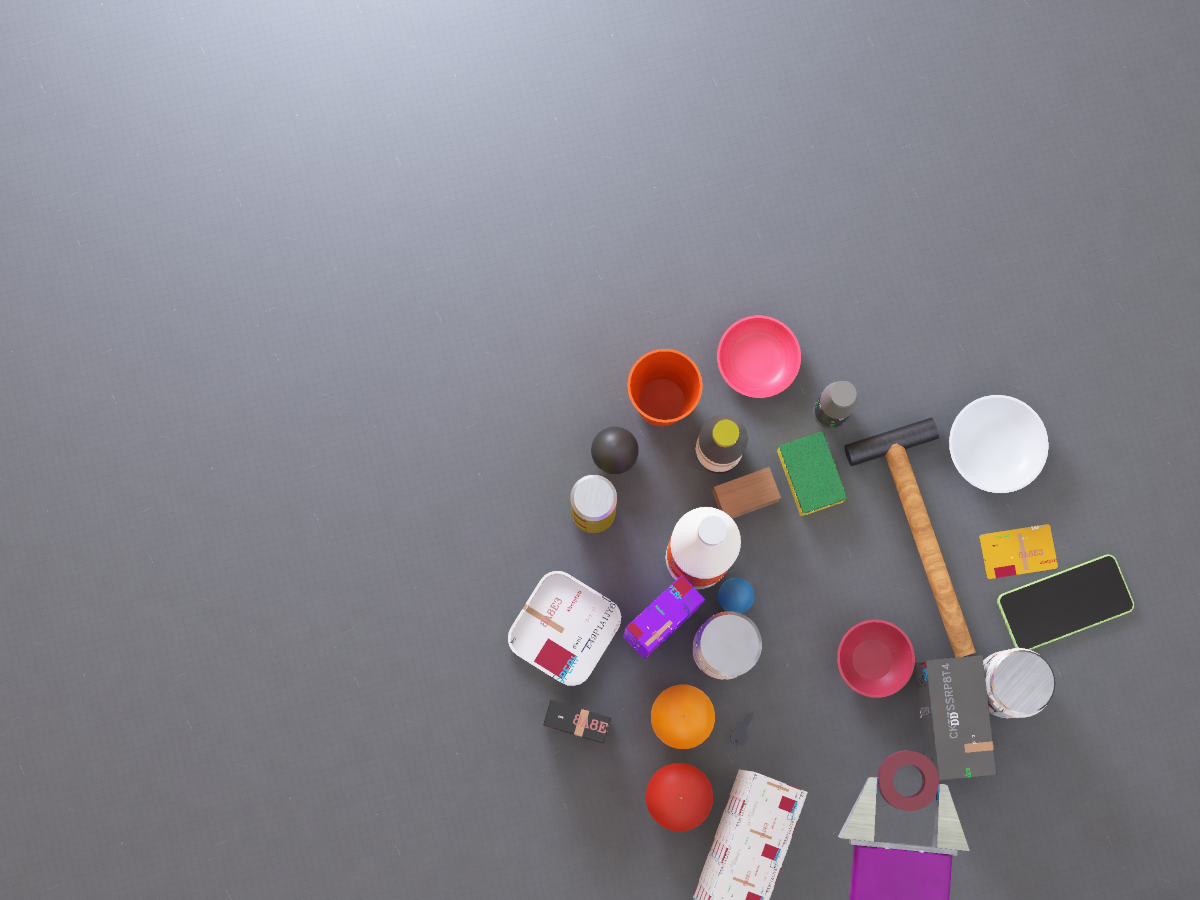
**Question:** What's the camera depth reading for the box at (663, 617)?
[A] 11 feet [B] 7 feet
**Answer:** B

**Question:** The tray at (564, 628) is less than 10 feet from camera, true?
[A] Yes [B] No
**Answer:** A

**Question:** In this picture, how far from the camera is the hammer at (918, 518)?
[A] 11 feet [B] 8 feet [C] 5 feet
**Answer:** B

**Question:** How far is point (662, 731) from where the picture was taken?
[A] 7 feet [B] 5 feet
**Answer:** A

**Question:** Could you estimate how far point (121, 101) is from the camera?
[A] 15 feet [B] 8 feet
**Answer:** B

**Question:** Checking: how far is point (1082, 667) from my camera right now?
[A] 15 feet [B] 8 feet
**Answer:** B

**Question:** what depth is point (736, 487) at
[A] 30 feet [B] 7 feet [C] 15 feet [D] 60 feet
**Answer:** B

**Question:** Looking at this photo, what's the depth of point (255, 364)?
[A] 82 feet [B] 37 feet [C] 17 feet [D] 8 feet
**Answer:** D

